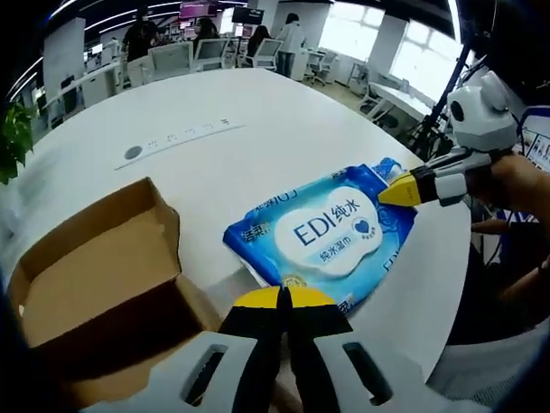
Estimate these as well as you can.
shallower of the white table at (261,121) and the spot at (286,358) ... spot at (286,358)
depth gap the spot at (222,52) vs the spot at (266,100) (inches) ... 50.8
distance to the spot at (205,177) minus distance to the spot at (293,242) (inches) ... 5.0
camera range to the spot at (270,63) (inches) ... 93.4
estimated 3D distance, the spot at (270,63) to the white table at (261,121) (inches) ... 111.1
